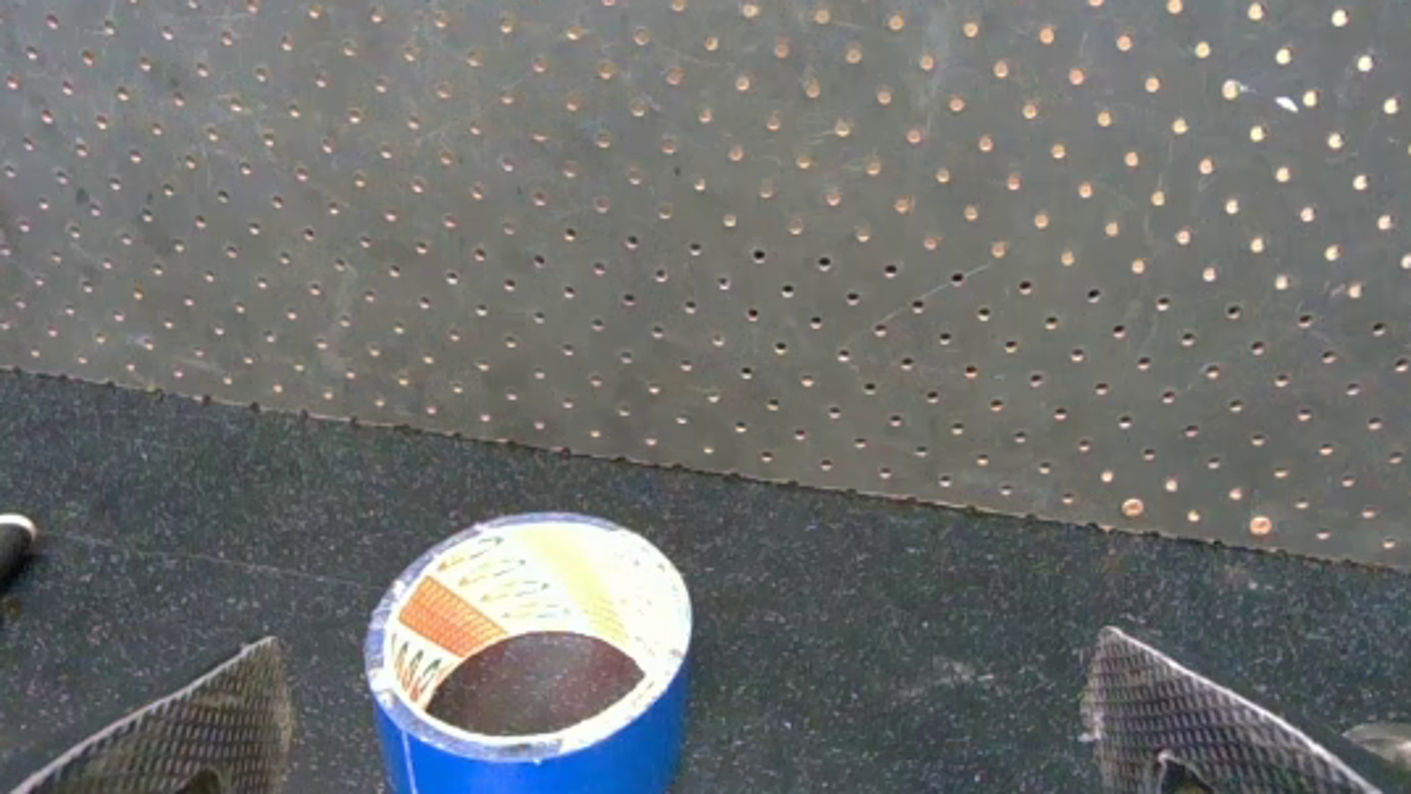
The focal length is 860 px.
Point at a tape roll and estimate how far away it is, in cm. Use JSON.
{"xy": [532, 621], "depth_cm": 29.0}
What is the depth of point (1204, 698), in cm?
8.0
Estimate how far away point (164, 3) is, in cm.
33.7
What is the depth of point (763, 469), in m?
0.38
